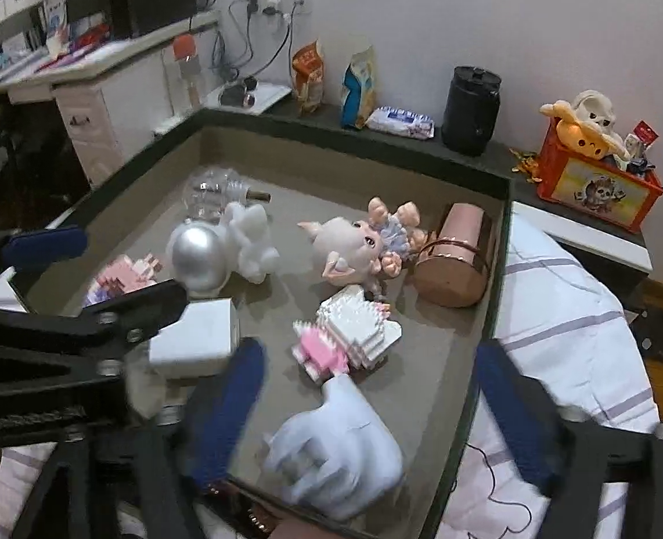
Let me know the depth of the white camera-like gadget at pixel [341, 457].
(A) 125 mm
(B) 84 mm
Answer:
(A) 125 mm
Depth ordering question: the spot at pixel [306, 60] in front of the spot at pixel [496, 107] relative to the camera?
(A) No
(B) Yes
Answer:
(A) No
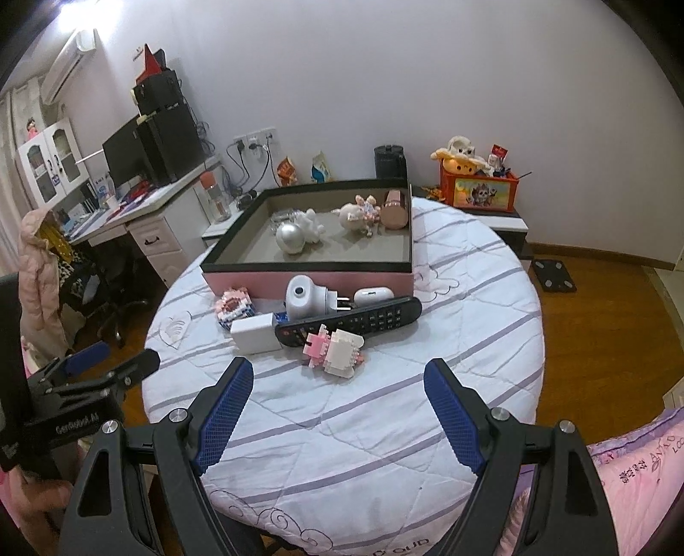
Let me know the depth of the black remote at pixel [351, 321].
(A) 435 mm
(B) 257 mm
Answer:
(B) 257 mm
